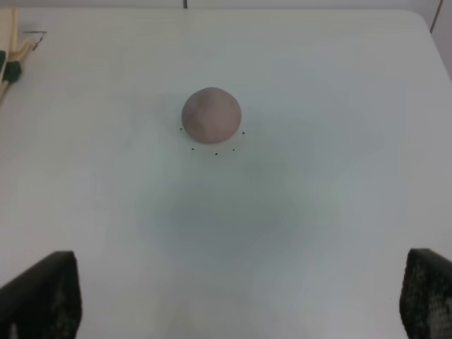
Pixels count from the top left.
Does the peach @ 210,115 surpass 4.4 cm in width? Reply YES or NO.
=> YES.
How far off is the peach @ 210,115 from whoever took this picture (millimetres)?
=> The depth is 476 mm.
